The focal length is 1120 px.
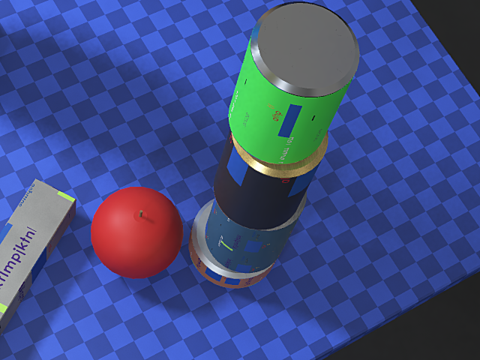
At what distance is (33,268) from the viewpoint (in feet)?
3.24

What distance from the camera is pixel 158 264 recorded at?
3.254ft

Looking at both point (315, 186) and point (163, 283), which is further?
point (315, 186)

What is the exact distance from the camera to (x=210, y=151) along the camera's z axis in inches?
43.52

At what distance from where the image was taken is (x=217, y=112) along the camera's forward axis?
112.5 centimetres

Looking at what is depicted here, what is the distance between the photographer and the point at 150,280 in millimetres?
1039

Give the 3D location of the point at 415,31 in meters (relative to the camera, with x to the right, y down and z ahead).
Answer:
(0.189, -0.161, 1.204)

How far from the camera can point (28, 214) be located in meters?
1.01

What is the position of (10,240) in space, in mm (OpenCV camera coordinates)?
(-204, 54, 995)

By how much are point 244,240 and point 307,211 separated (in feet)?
0.53

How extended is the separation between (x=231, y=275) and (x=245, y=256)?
1.90 inches

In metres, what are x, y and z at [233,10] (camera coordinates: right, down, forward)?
(-0.007, -0.179, 1.180)

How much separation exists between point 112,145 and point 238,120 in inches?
12.51

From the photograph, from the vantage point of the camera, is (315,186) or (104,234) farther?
(315,186)

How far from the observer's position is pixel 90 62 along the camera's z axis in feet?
3.70

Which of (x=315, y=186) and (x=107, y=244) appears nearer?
(x=107, y=244)

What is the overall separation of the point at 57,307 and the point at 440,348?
858 mm

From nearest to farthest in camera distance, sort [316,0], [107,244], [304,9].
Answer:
[304,9]
[107,244]
[316,0]

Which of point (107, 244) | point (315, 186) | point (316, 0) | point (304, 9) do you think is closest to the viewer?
point (304, 9)

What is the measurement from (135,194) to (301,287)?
187mm

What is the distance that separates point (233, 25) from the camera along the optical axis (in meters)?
1.17

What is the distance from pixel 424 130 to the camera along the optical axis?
1153 mm

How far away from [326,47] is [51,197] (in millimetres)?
375
